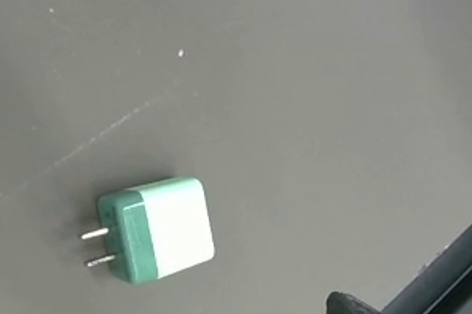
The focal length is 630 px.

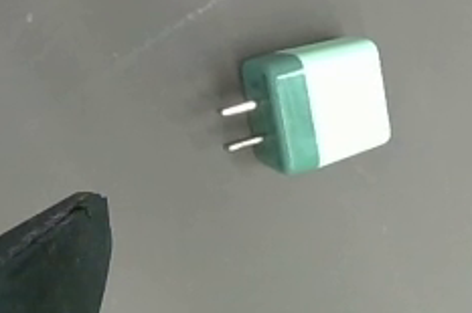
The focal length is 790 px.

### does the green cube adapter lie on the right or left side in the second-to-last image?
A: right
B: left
B

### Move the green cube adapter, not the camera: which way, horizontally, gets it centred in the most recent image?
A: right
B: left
B

